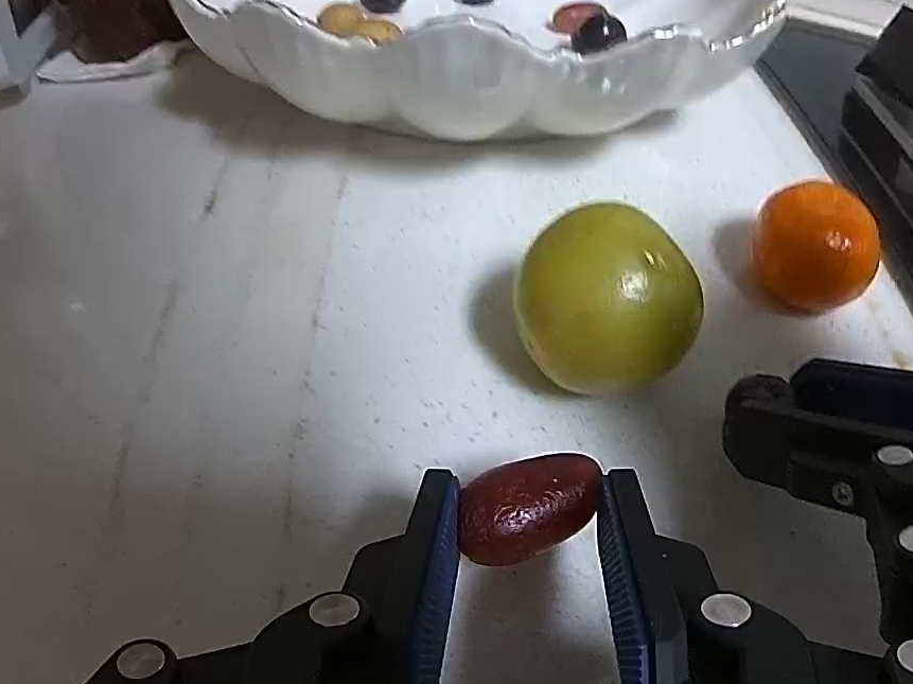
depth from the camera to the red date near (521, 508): 11.7 centimeters
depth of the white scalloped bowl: 17.8 centimeters
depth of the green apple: 14.6 centimeters
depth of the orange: 18.7 centimeters
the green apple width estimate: 4.4 centimeters
